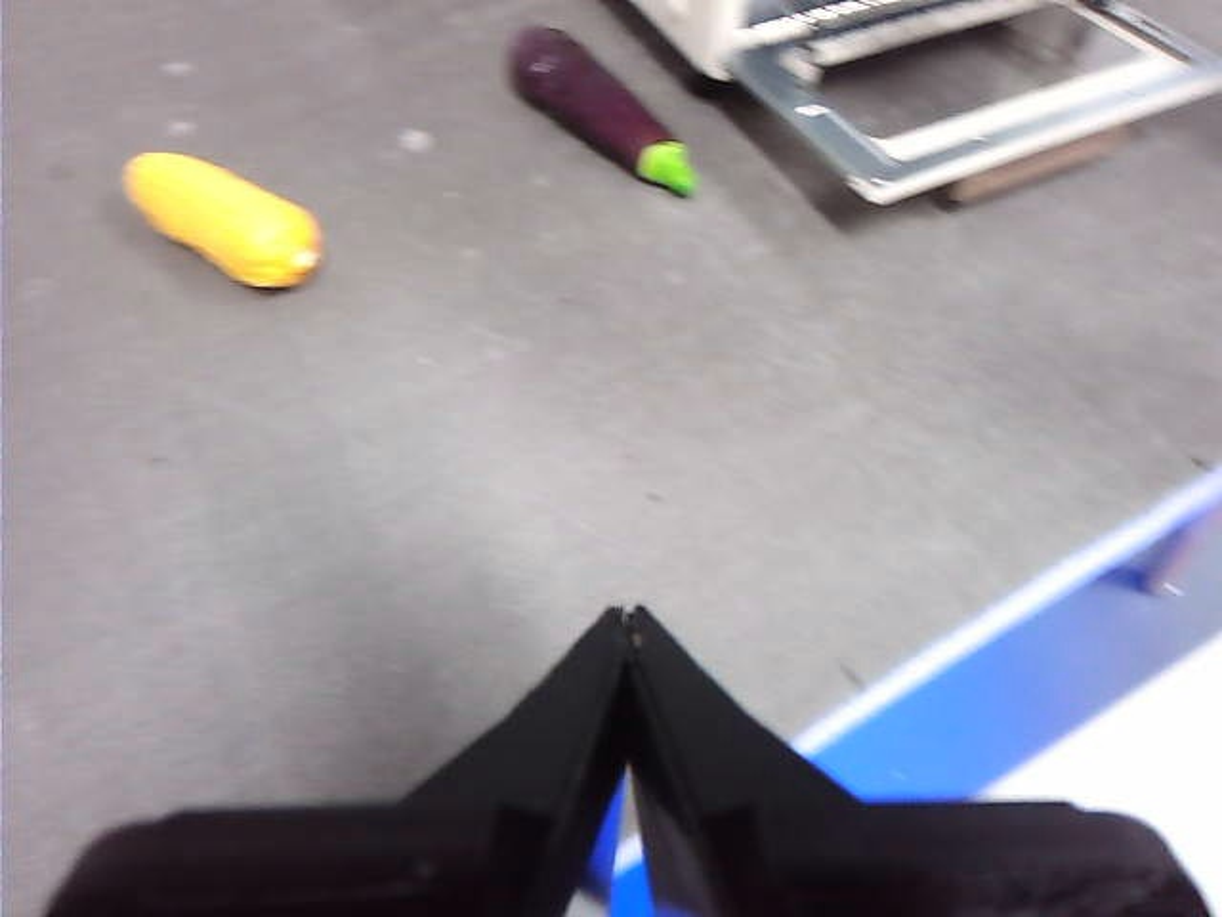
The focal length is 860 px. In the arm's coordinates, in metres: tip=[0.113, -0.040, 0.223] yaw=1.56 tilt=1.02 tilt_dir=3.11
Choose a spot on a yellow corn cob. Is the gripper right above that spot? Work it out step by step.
Yellow corn cob: pixel (264, 239)
Spot straight below the gripper: below the picture
Gap right in the picture ≈ -0.180 m
Gap up in the picture ≈ 0.315 m
Picture right, in the arm's axes = (cos(yaw), sin(yaw)) = (cos(1.56), sin(1.56)) = (0.011, 1.000)
Picture up, in the arm's axes = (-sin(yaw), cos(yaw)) = (-1.000, 0.011)
Move = gap right · picture right + gap up · picture up = -0.180 · (0.011, 1.000) + 0.315 · (-1.000, 0.011) = (-0.317, -0.177) m
Target = tip + move = (0.113, -0.040) + (-0.317, -0.177) = (-0.204, -0.217) m
Length of the move = √((-0.317)² + (-0.177)²) = 0.363 m
Lined up (within 0.02 m)? 0.363 ≥ 0.02, so no
